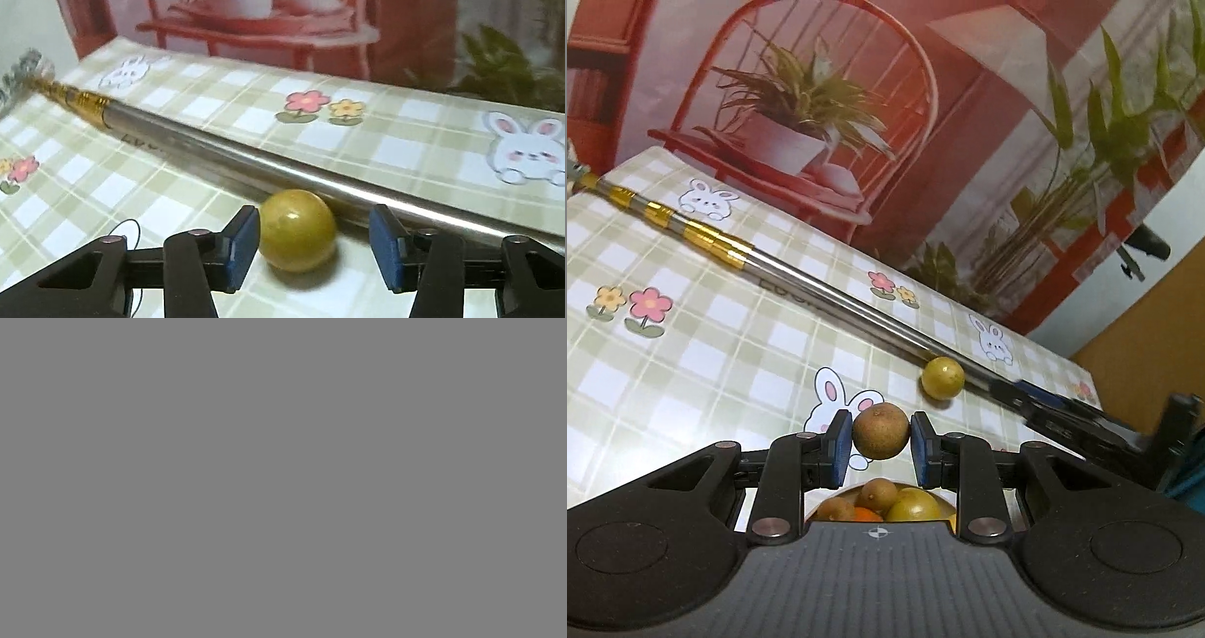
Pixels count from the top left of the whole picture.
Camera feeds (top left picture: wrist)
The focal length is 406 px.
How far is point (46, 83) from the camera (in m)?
0.469
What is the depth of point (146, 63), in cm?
51.2
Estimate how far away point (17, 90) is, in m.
0.508
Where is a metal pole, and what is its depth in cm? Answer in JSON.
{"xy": [235, 160], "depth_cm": 28.9}
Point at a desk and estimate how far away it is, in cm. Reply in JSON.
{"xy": [441, 152], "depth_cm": 30.2}
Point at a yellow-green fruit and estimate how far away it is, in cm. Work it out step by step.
Pixel: (298, 232)
Edge pixels: (297, 189), (299, 274)
Span in pixels = √((299 − 297)² + (274 − 189)²) = 85 px
Physical span ≈ 4.9 cm
Distance from the camera = focal length × physical span / span in pixels = 406 × 4.9 / 85 = 23.4 cm
